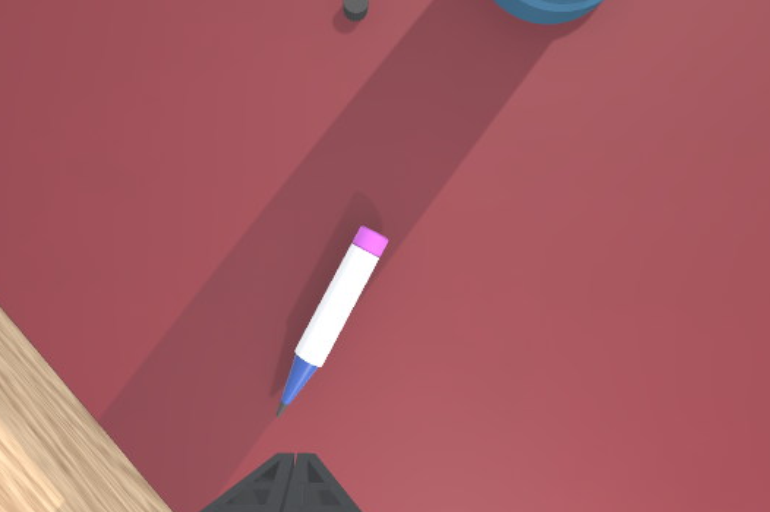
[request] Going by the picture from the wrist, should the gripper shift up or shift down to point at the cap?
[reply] Up.
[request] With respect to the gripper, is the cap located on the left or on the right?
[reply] Right.
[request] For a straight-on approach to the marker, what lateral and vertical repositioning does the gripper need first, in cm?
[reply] Right: 0.7 centimetres and up: 1.1 centimetres.
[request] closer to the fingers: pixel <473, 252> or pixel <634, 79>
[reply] Pixel <473, 252>.
